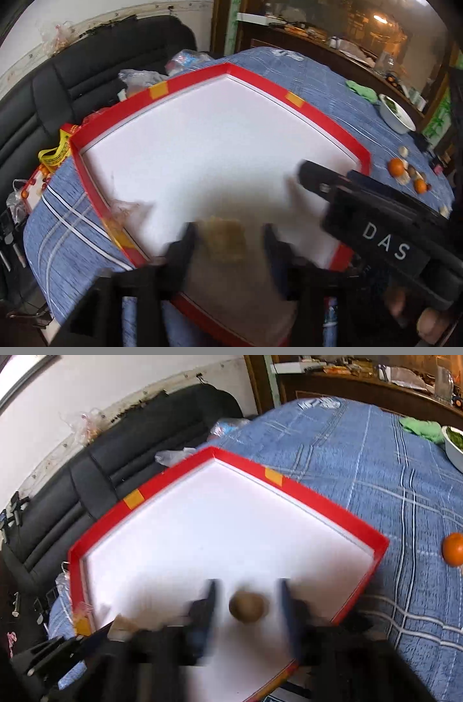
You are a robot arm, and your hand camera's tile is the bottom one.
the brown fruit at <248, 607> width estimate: 3.0 cm
